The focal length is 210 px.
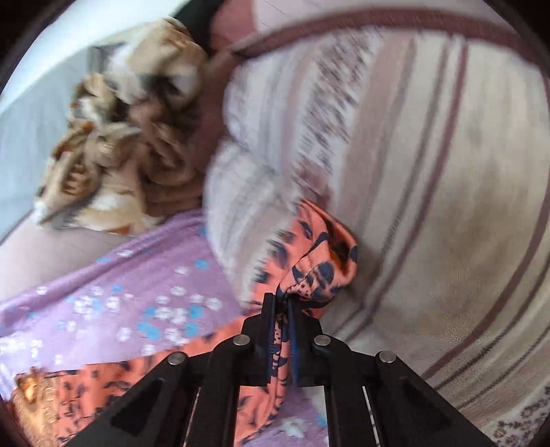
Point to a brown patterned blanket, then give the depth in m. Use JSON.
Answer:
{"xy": [130, 137], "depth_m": 0.278}

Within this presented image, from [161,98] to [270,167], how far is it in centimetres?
20.3

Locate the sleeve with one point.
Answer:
[137, 374]

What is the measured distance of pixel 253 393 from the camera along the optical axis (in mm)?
169

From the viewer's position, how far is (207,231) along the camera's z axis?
1.278 ft

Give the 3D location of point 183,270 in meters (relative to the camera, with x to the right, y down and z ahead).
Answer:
(-0.164, 0.048, 0.336)

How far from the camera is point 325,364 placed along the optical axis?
0.069m

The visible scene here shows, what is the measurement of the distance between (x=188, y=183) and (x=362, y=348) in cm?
33.7

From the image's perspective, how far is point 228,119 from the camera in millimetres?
271

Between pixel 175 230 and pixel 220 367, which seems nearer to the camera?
pixel 220 367

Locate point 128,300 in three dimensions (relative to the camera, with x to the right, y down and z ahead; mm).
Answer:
(-257, 98, 287)

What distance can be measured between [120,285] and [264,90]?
15.00 inches

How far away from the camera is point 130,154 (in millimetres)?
287

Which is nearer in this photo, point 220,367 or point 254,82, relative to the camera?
point 220,367

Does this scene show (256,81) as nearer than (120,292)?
Yes

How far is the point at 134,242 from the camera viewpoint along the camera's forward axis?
319 mm

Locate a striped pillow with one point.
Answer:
(429, 154)

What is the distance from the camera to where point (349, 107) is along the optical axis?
111 mm

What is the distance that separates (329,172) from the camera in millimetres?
145

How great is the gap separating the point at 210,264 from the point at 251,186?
166mm
